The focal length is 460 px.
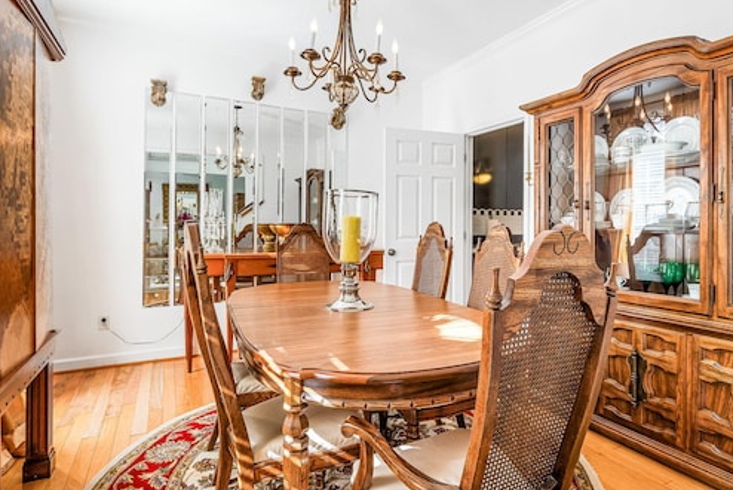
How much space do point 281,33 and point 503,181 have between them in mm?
3168

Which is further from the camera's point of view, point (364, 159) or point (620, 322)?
point (364, 159)

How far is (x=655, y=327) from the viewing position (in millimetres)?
2144

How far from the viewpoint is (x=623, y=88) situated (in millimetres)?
2325

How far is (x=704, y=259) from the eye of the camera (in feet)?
6.47

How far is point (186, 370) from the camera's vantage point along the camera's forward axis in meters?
3.68

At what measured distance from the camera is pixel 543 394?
3.27 feet

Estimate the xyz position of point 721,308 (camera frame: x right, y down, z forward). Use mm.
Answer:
(1514, 269, 1884)

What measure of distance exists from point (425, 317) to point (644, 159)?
4.98ft

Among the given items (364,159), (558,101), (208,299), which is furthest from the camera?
(364,159)

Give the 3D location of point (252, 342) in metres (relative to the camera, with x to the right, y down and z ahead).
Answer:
(-0.34, 0.29, 1.43)

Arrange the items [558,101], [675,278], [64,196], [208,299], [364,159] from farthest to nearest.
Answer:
[364,159] → [64,196] → [558,101] → [675,278] → [208,299]

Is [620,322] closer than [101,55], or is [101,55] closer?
[620,322]

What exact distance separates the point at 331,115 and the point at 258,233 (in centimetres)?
134

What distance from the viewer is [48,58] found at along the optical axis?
1.99 meters

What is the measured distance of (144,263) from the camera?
12.8 ft

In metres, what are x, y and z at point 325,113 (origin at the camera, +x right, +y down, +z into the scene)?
(-0.38, -1.27, 4.50)

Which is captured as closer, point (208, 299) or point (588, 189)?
point (208, 299)

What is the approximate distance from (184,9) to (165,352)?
2660mm

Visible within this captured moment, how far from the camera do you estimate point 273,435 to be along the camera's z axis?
152 centimetres

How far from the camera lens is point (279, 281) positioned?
3.20 metres

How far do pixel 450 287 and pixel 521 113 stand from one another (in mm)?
1695

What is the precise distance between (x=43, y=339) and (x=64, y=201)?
7.08 feet
